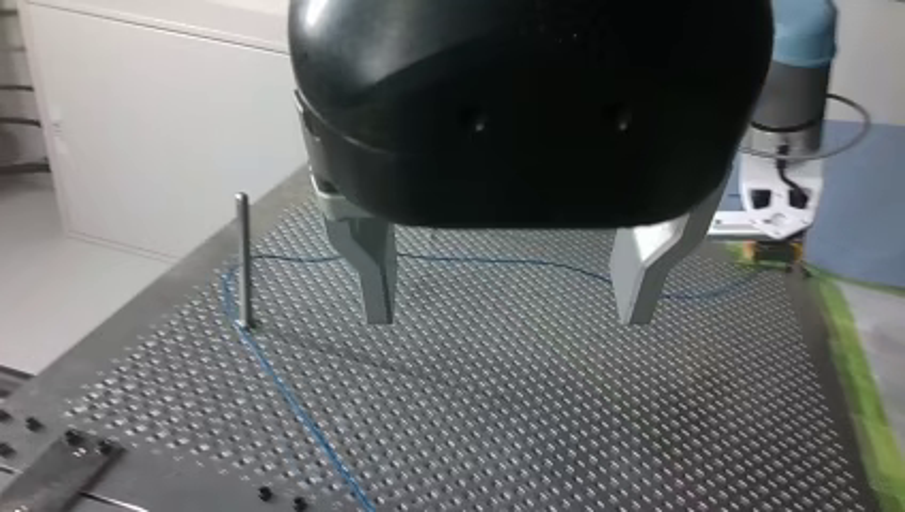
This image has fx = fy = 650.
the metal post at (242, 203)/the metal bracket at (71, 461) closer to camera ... the metal bracket
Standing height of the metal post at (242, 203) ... 15 cm
